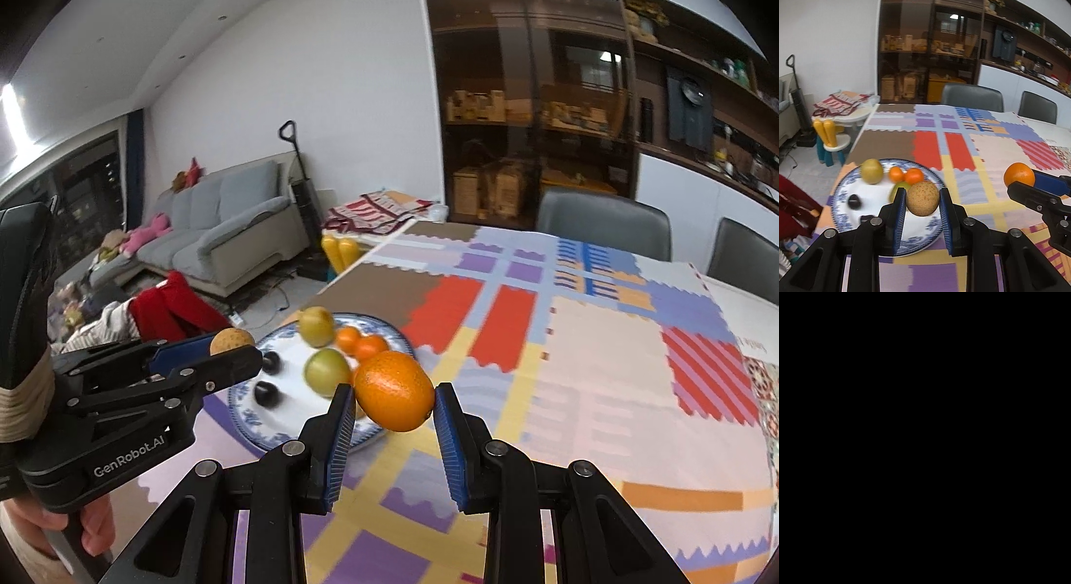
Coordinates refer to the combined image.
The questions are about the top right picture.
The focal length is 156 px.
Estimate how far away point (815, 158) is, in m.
1.359
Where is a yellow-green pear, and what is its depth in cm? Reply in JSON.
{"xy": [871, 171], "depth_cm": 27.6}
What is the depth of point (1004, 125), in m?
0.600
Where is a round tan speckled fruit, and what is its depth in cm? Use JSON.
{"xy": [922, 198], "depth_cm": 10.6}
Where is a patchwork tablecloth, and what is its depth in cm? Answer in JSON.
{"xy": [990, 158], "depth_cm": 40.4}
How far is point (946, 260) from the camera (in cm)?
19.2
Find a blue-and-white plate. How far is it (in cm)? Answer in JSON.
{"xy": [841, 191], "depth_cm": 26.0}
